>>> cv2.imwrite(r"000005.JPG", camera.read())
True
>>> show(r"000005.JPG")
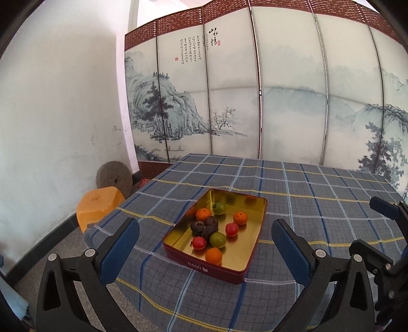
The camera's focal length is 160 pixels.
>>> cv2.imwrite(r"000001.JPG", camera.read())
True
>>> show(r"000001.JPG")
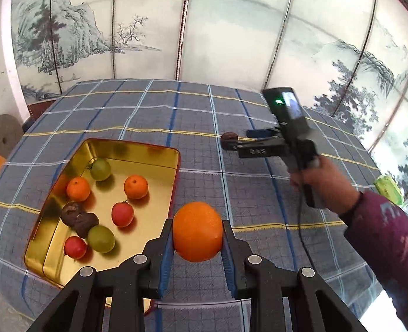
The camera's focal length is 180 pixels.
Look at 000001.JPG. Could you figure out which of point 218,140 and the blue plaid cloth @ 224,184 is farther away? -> I'd go with point 218,140.
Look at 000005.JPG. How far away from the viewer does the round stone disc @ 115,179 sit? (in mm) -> I'd say 1544 mm.
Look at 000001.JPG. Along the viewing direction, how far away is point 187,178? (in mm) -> It's about 305 mm away.
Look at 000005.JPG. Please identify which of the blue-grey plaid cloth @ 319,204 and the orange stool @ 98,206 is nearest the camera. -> The nearer one is the blue-grey plaid cloth.
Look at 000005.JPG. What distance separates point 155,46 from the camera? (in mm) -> Its depth is about 1141 mm.
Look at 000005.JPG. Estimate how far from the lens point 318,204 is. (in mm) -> The camera is 409 mm from point 318,204.
